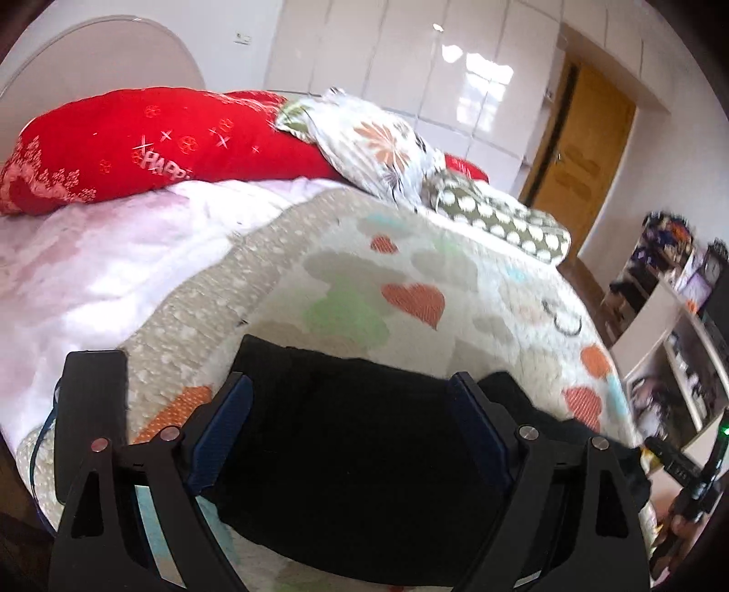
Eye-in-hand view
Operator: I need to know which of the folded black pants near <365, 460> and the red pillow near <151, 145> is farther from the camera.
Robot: The red pillow.
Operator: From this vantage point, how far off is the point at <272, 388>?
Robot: 205 millimetres.
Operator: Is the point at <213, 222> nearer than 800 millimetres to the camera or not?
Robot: Yes.
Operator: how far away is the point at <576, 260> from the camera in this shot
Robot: 2396 millimetres.
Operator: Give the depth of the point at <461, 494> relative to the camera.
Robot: 163 millimetres.
